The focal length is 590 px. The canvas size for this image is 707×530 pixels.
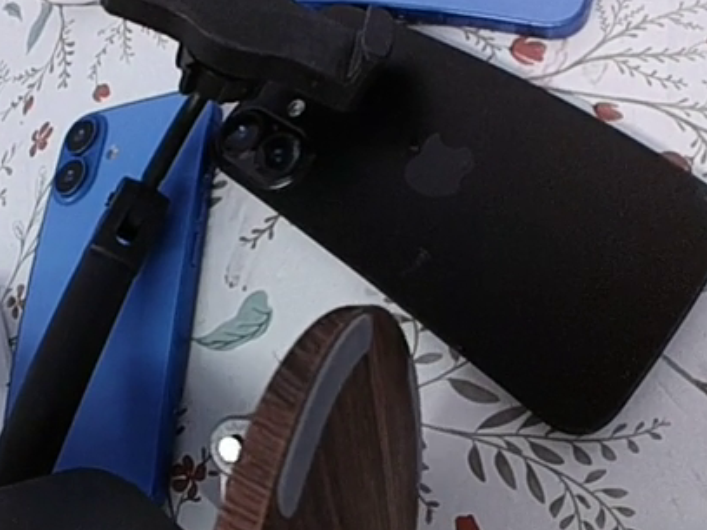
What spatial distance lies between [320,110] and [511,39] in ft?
0.20

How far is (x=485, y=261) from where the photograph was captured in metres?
0.14

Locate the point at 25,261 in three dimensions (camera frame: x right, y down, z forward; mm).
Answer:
(-136, -4, 221)

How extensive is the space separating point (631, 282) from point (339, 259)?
0.08 metres

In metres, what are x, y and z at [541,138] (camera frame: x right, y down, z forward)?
(0.049, -0.033, 0.148)

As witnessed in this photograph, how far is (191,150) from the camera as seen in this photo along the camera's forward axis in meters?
0.19

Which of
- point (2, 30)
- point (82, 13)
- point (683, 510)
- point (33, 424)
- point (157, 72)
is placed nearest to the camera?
point (683, 510)

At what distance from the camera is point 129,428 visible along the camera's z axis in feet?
0.53

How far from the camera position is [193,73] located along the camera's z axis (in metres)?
0.15

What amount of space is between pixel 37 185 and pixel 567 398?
225 mm

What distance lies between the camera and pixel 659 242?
0.13 meters

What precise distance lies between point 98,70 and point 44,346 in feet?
0.49

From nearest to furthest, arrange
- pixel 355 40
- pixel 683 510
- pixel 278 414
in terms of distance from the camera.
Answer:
pixel 278 414, pixel 683 510, pixel 355 40

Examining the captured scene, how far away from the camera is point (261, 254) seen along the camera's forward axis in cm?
17.6

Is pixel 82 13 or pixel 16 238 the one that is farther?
pixel 82 13

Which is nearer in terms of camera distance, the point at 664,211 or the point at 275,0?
the point at 664,211

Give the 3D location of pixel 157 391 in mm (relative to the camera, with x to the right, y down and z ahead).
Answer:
(-57, 37, 164)

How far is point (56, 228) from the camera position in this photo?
199 mm

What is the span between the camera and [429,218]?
0.15 meters

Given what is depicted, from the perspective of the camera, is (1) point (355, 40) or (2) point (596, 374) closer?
(2) point (596, 374)

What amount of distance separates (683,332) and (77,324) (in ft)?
0.51

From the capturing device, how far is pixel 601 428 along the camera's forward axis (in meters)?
0.13

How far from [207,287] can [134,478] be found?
0.207 feet
